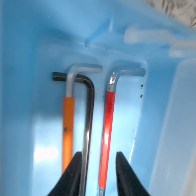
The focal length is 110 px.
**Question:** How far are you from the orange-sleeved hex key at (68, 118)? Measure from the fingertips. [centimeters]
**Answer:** 4.6 centimetres

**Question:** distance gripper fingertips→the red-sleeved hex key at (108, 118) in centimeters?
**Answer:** 5.2 centimetres

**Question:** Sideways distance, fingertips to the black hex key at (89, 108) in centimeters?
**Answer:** 1.1 centimetres left

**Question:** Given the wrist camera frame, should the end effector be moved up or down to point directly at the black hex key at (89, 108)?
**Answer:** up

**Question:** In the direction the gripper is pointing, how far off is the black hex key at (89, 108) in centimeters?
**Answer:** 5.0 centimetres

